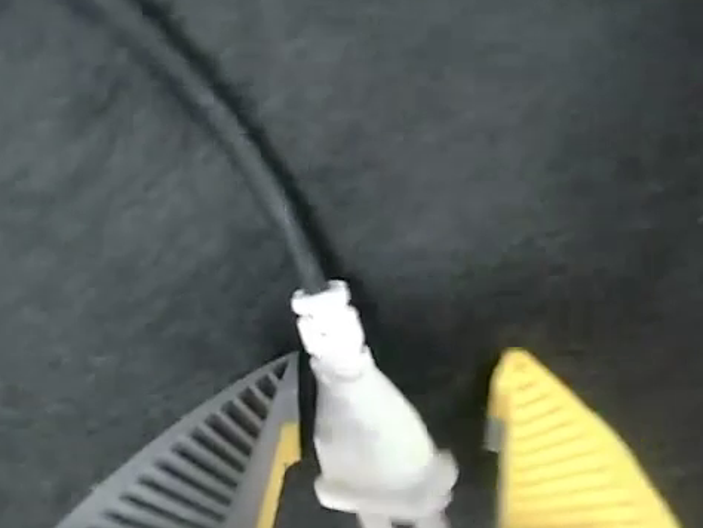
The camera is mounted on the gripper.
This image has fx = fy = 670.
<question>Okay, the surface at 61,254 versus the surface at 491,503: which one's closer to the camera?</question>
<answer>Closer: the surface at 61,254</answer>
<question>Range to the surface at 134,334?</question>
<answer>0.111 m, roughly.</answer>
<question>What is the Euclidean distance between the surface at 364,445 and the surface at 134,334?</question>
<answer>It comes to 0.042 m.</answer>
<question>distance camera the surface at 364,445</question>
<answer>Around 0.109 m.</answer>
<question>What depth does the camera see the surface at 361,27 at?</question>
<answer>Somewhere near 0.090 m.</answer>
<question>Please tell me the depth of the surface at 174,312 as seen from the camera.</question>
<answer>Depth: 0.109 m.</answer>
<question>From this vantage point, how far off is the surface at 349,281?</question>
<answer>I'd say 0.106 m.</answer>
